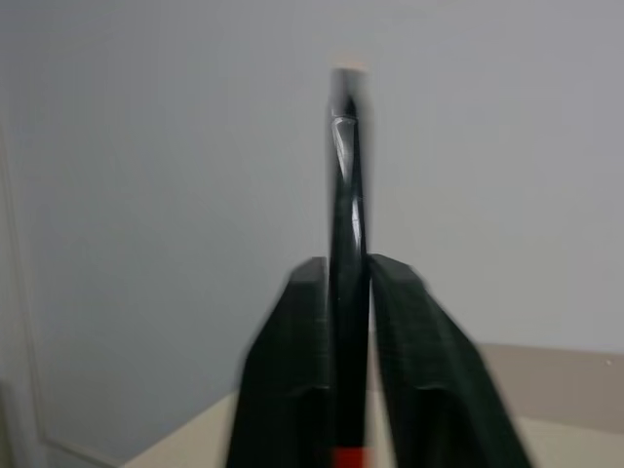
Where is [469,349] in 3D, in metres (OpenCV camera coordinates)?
(0.027, 0.019, 0.066)

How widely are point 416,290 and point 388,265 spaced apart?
0.48 inches

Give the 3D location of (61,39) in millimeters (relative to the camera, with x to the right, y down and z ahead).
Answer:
(-547, -436, 828)

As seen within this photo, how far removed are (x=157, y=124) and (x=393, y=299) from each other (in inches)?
31.23

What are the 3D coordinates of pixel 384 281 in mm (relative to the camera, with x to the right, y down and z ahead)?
(15, 9, 81)

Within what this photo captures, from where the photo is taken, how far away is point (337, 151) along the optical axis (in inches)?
3.89

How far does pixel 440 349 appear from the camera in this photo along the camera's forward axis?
0.064 metres

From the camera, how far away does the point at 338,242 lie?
9.1 cm

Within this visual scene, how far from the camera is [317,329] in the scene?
0.067 m

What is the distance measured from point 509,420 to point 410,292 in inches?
1.08

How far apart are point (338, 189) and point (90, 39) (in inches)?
37.00

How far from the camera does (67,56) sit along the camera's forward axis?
827 mm

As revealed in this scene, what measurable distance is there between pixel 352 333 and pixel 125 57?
0.874 meters

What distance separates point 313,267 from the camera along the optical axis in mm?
91

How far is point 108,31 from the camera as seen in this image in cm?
77.6

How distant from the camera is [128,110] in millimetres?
782

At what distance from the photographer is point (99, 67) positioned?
797 mm
